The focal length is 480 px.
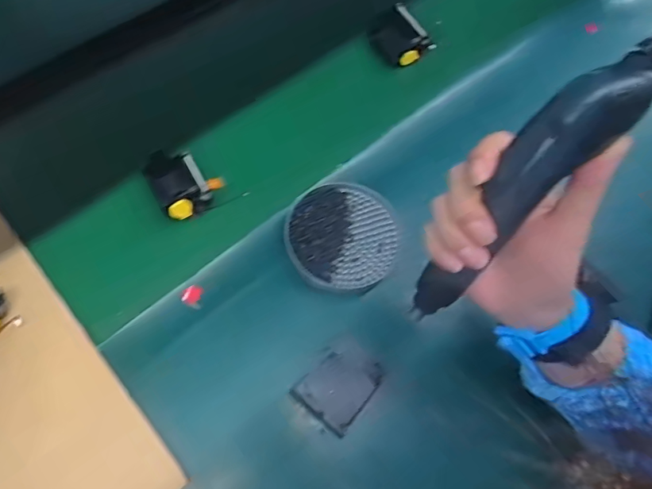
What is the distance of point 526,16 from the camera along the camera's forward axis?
989 millimetres

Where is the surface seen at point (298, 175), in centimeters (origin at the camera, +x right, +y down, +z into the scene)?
(-3.9, -9.6, 67.4)

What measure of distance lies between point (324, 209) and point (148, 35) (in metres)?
0.41

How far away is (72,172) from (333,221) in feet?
1.56

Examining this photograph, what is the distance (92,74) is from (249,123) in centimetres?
25.4

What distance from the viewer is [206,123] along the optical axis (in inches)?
27.45

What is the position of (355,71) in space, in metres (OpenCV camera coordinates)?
(0.033, -0.202, 0.565)

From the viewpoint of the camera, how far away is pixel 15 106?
68.5 cm

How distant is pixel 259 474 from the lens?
0.46 metres

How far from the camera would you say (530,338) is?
1.155 feet

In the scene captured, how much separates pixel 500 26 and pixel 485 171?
945mm

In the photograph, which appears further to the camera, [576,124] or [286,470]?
[286,470]

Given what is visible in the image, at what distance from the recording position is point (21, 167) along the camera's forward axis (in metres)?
0.70

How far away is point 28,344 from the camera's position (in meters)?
0.41

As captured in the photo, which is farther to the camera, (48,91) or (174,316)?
(48,91)

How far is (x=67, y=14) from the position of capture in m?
0.66

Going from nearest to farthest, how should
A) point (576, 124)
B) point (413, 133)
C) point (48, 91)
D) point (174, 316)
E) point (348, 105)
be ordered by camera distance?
point (576, 124)
point (174, 316)
point (413, 133)
point (348, 105)
point (48, 91)

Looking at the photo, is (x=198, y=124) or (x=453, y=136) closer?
(x=453, y=136)

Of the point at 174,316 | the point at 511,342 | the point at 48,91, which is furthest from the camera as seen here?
the point at 48,91

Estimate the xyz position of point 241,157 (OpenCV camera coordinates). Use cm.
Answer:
(-12.6, -12.8, 70.3)

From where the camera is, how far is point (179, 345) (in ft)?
1.47

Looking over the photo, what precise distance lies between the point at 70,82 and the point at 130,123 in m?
0.10

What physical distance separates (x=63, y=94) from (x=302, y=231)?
18.92 inches
